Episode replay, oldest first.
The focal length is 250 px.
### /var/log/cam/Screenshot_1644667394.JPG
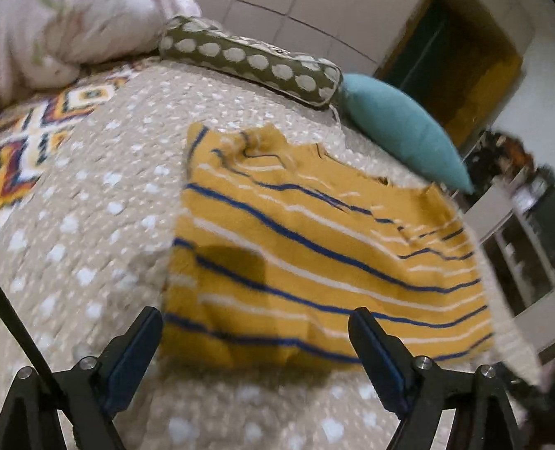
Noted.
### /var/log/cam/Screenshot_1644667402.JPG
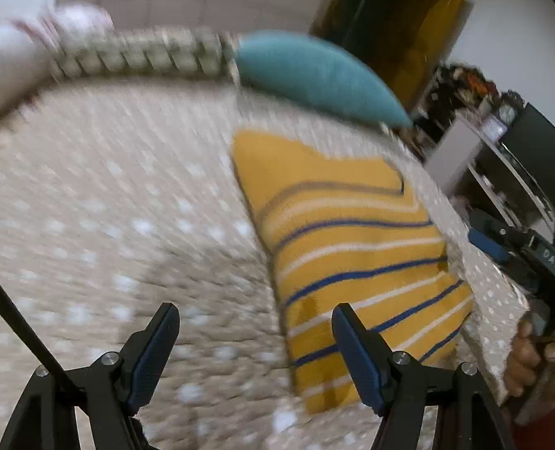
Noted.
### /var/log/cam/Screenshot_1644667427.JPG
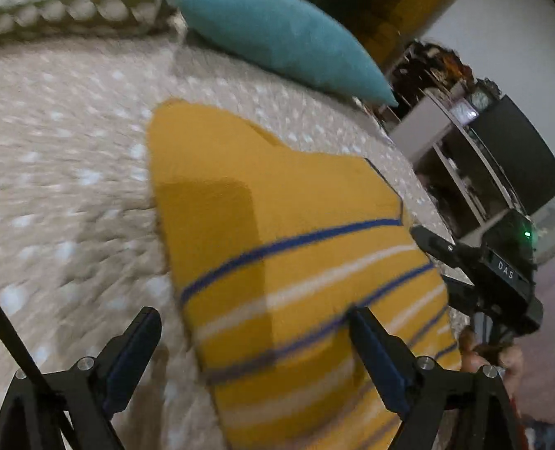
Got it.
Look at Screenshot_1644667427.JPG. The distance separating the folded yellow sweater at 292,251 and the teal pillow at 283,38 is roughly 364 millimetres.
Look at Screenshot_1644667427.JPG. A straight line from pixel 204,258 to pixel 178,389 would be 74 millimetres long.
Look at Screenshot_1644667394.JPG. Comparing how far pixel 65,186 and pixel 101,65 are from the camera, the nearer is pixel 65,186.
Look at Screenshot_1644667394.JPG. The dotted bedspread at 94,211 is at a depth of 158 millimetres.
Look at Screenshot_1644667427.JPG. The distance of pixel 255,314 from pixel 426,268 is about 132 millimetres.
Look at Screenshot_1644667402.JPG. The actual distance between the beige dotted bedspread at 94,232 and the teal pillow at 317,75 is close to 491 millimetres.
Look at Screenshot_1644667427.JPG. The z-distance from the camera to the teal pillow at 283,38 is 317 millimetres.
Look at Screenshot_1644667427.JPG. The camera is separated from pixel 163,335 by 119 millimetres.
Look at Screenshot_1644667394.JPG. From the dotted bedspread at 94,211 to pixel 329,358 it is 198 millimetres.
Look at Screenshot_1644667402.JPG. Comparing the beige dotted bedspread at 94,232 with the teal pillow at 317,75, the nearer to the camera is the beige dotted bedspread.
